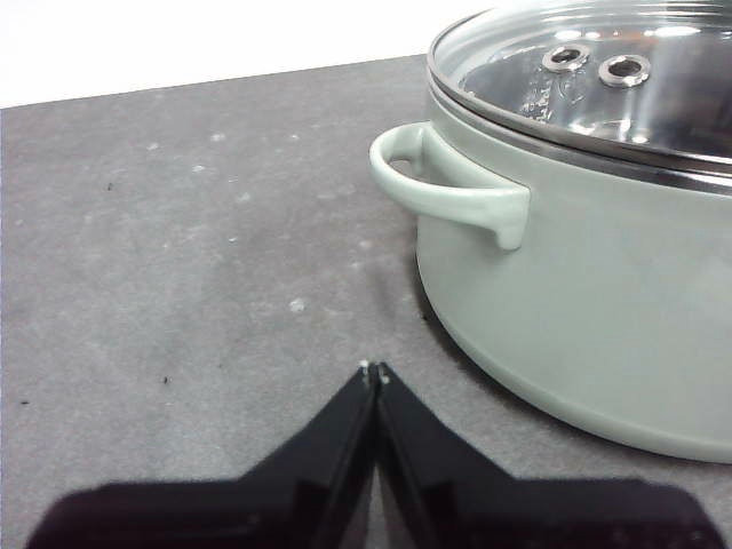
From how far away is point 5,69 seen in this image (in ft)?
2.078

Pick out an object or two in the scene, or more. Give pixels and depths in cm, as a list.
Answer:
- steamer (594, 286): 18.0 cm
- lid (573, 80): 29.8 cm

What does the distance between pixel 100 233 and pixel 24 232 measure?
6.3cm

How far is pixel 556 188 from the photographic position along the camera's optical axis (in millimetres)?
171

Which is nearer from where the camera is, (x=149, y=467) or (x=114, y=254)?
(x=149, y=467)

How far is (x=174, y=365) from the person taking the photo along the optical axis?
0.938ft

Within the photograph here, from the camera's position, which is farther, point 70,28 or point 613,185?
point 70,28

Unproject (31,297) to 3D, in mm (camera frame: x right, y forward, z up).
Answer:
(-223, 340, -15)

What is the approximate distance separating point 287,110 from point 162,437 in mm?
432

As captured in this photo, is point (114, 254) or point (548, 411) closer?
point (548, 411)

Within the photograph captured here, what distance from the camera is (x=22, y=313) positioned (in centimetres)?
32.7

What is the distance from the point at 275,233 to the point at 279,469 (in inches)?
12.47

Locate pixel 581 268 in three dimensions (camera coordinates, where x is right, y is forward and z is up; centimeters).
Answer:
(7.1, 18.0, 0.2)

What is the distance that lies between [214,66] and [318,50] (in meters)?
0.141

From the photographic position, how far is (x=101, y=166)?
49.8 cm

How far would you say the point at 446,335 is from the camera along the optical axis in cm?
29.2

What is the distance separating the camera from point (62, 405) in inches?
10.57

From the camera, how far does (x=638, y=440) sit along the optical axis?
21.1 cm
